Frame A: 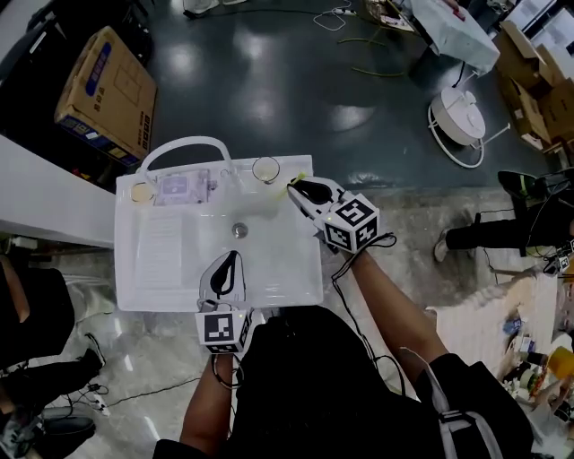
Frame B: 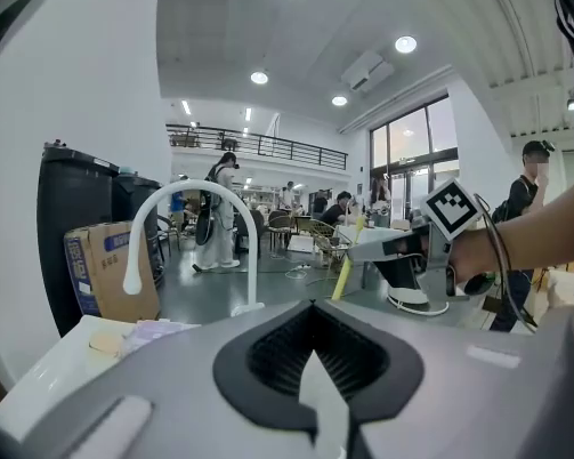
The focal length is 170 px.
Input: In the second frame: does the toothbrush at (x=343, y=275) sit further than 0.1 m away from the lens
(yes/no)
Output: Yes
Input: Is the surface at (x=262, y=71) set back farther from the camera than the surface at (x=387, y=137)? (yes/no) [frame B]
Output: No
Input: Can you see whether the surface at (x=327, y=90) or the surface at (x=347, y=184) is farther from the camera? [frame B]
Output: The surface at (x=347, y=184)
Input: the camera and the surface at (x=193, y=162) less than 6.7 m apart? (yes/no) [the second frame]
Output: Yes
